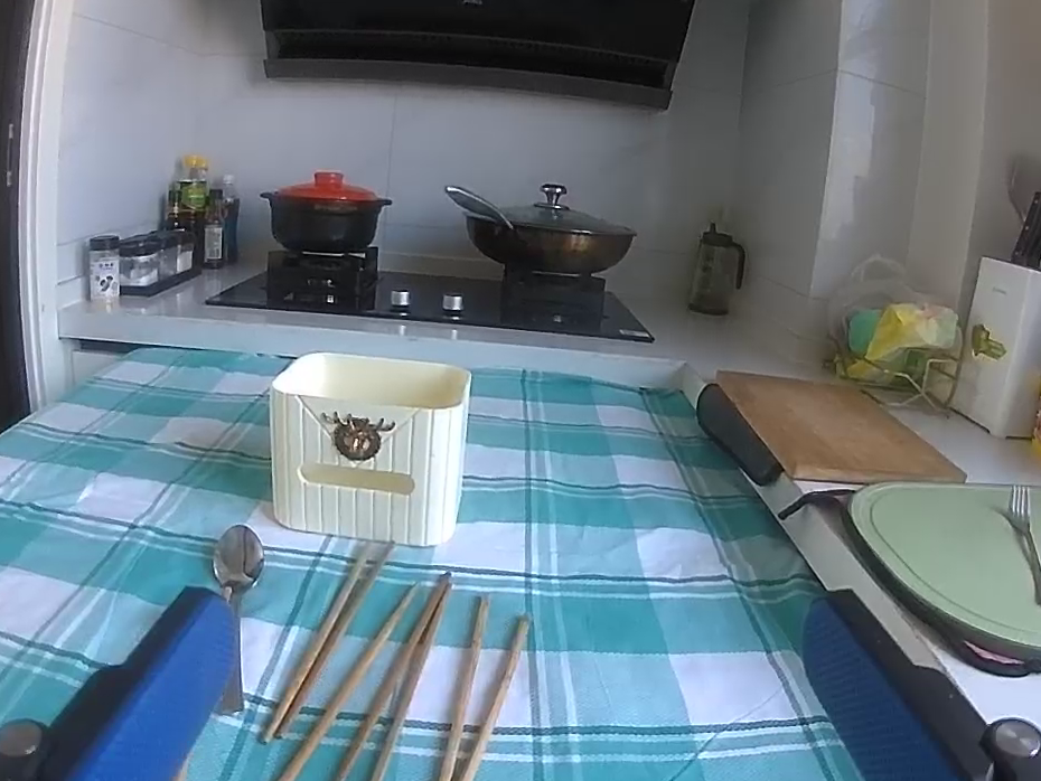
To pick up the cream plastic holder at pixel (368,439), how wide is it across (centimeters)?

16.2 centimeters

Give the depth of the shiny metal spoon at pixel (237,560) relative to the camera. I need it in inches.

The depth is 19.3 inches.

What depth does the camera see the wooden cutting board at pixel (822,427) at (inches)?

The camera is 28.6 inches from the wooden cutting board at pixel (822,427).

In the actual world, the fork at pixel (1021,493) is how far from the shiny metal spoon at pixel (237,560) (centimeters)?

My estimate is 73.1 centimeters.

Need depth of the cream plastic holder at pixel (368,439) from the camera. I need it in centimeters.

Roughly 54.0 centimeters.

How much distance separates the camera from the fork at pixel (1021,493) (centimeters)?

The camera is 55.5 centimeters from the fork at pixel (1021,493).

